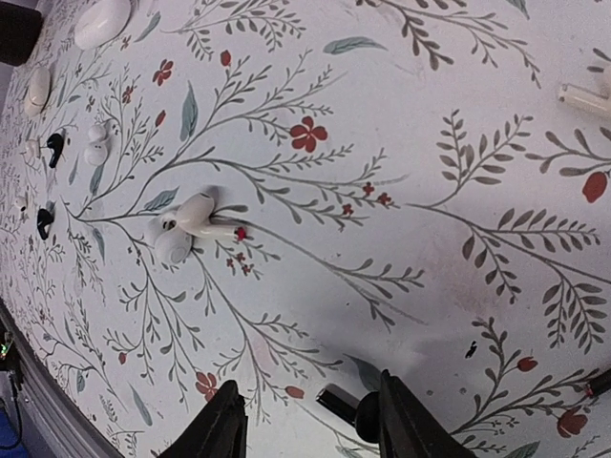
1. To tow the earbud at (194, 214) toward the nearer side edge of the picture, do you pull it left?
yes
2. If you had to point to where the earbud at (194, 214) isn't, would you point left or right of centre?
right
